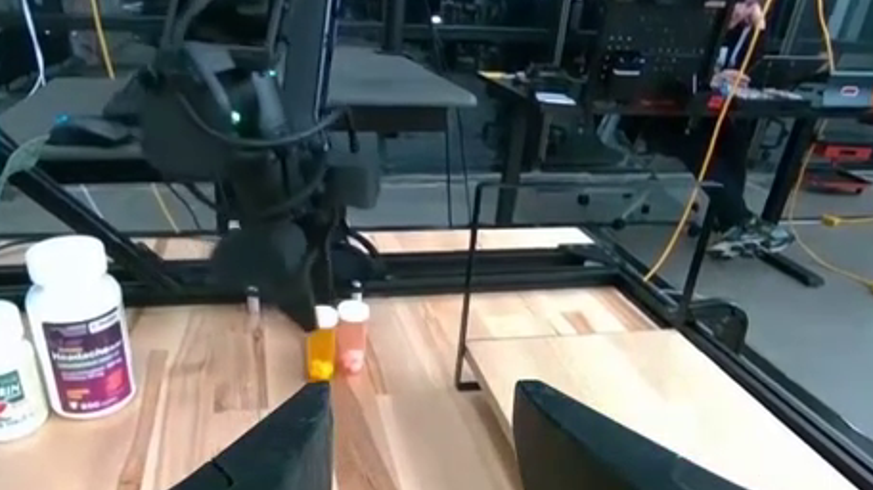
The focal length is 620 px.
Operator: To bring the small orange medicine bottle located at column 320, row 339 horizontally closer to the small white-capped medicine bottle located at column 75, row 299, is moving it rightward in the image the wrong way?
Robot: yes
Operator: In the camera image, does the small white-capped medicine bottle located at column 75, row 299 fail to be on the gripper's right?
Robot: yes
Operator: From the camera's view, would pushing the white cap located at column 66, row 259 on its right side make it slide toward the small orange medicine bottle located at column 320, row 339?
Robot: no
